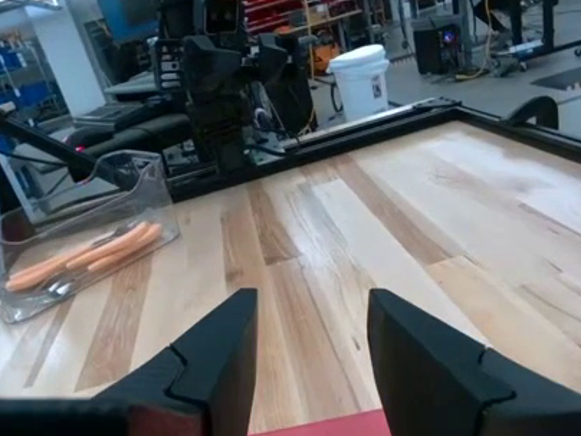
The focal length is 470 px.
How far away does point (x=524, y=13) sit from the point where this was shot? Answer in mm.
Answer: 4069 millimeters
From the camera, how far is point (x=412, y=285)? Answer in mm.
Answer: 365 millimeters
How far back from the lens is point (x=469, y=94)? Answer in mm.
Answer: 3417 millimeters
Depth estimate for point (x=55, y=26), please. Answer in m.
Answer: 3.825 meters
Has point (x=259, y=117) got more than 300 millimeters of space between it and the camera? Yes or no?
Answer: Yes
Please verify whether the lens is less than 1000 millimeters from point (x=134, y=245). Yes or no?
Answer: Yes
